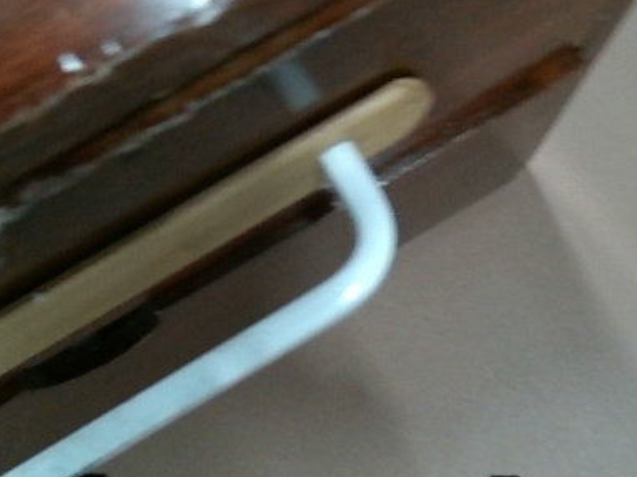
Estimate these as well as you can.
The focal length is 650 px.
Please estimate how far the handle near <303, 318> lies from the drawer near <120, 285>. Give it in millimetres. 43mm
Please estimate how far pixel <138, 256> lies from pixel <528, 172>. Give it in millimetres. 211mm
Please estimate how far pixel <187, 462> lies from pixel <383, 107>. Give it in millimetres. 203mm
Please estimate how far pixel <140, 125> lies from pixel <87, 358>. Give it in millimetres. 141mm
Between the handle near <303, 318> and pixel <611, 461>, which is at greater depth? pixel <611, 461>
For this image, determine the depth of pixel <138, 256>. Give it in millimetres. 136mm
